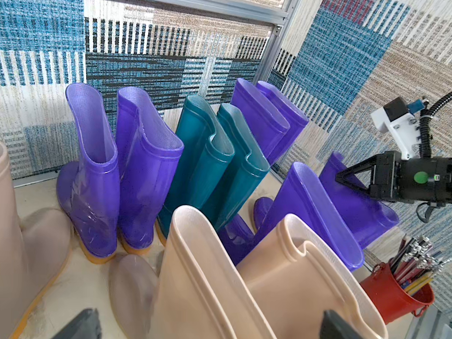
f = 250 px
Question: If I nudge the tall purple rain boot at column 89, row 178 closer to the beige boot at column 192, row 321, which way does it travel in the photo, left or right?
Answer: right

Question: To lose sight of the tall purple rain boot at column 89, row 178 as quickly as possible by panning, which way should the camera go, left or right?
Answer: right

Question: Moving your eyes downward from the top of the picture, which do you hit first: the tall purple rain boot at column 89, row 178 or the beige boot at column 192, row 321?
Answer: the tall purple rain boot

